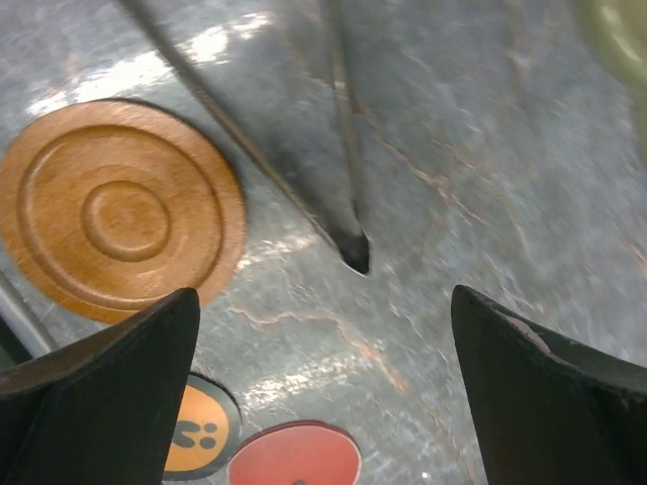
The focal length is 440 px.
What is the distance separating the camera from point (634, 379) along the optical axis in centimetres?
7.2

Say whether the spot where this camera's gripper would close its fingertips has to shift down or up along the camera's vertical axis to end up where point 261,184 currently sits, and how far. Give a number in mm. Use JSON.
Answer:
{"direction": "up", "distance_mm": 47}

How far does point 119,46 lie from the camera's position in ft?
0.598

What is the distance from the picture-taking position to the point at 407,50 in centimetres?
19.6

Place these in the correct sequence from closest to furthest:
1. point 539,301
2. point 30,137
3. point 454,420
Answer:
point 30,137, point 539,301, point 454,420

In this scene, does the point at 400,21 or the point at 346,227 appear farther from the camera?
the point at 346,227

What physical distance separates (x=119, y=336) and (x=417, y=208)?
0.535ft

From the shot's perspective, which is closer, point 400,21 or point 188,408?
point 400,21

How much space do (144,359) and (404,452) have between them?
242mm

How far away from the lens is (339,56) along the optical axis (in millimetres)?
194

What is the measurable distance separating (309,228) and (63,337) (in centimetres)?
14.3

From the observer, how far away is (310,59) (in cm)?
19.3

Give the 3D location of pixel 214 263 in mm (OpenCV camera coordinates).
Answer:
(-53, 10, 214)

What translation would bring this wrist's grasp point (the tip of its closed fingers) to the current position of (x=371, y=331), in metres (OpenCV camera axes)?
(0.028, 0.033, 0.103)

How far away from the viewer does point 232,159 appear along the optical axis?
0.205m

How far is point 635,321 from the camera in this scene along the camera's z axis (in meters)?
0.275

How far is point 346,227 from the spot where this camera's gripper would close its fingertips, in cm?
8.2

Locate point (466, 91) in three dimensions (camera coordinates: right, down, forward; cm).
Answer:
(6.8, -7.2, 20.6)

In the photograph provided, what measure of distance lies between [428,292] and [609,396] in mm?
183

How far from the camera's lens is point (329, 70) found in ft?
0.642

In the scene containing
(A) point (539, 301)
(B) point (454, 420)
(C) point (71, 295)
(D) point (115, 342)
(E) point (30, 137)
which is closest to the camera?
(D) point (115, 342)

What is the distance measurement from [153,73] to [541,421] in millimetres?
189

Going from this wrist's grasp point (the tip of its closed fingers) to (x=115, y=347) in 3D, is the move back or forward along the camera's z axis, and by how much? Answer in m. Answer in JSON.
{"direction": "back", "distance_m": 0.056}

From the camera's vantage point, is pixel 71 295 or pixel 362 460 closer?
pixel 71 295

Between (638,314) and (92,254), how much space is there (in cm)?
31.9

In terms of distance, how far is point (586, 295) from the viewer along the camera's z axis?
262 mm

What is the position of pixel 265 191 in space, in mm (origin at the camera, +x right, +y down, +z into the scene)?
(-28, -25, 213)
